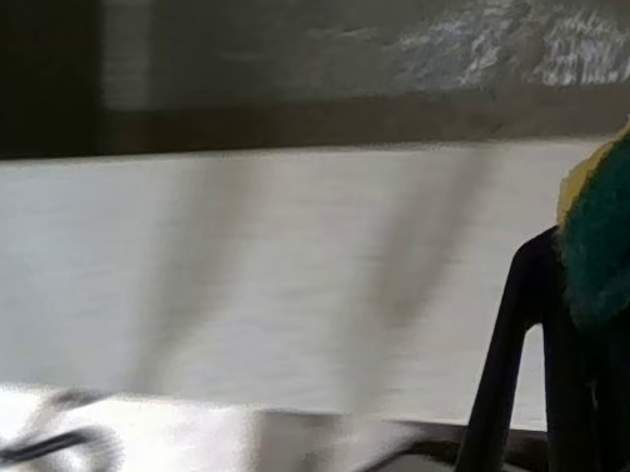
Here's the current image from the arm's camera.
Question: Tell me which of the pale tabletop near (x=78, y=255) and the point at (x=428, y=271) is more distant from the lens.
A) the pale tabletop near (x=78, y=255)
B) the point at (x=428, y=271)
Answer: A

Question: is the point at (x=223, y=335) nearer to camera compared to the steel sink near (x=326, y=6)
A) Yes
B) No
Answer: A

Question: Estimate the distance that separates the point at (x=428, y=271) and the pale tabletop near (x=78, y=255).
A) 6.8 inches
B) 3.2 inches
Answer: A

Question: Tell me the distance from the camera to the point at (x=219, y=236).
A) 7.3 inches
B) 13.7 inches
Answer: B

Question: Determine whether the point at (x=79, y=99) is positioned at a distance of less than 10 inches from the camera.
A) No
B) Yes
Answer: A

